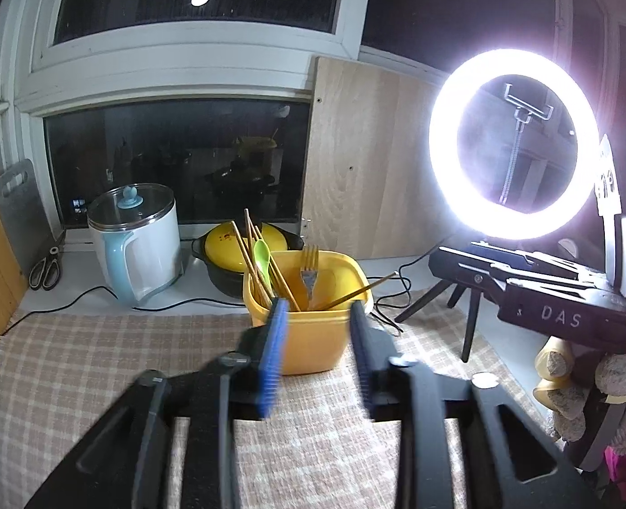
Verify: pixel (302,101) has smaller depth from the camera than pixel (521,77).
Nope
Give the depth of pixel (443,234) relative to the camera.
About 66.9 centimeters
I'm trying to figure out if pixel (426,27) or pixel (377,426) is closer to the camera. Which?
Pixel (377,426)
